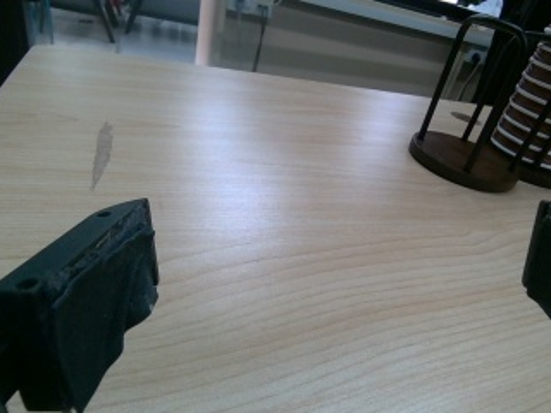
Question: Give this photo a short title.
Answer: Gripper over a wooden table

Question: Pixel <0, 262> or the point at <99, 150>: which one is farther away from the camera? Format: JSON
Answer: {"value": "point at <99, 150>"}

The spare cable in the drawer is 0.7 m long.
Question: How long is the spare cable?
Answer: 0.7 m

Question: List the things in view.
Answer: A wood-grain tabletop, two black gripper fingers, a dark rack, a stack of brown ridged items, a pale pole and some cables.

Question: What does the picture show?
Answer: Black gripper fingers are held over a light wood-grain table, with a dark round-based rack and a stack of brown ridged items at the upper right.

